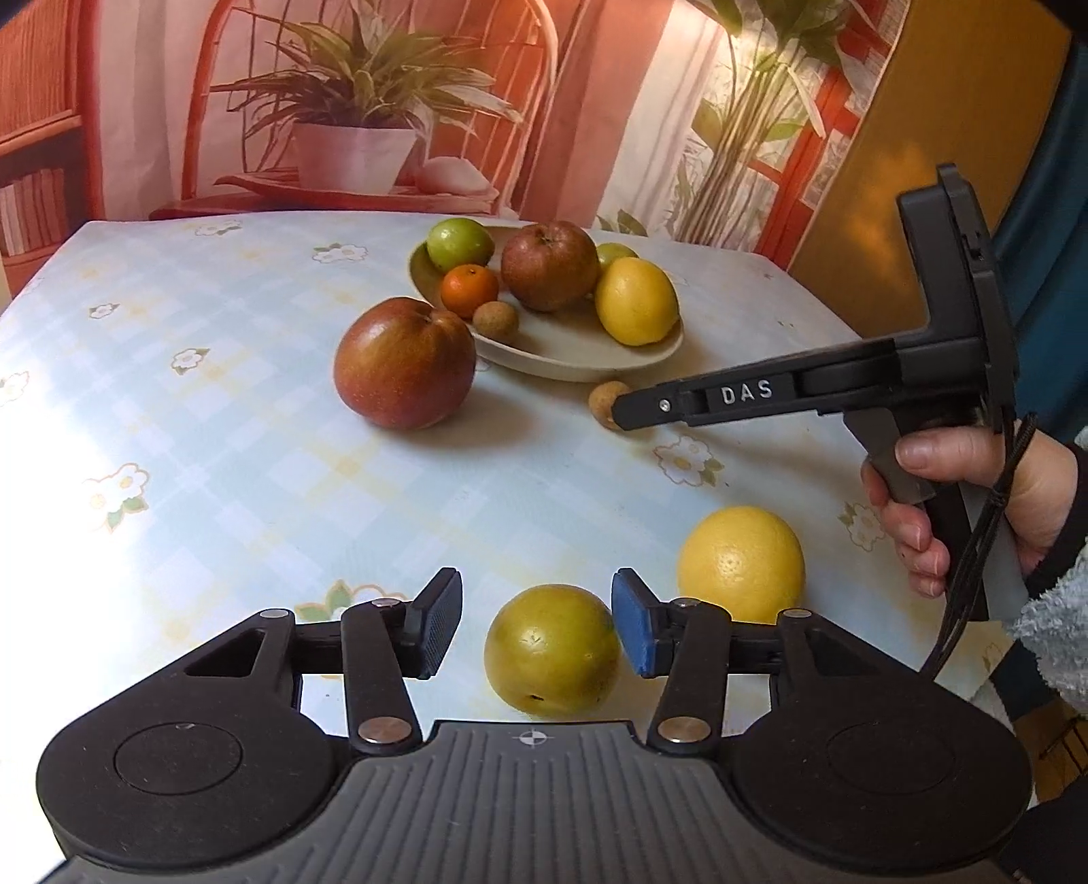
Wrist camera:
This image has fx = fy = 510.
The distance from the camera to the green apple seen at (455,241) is three hundred twenty-four millimetres.
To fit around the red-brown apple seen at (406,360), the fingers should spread sixty-four millimetres.
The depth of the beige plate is three hundred twenty-five millimetres.
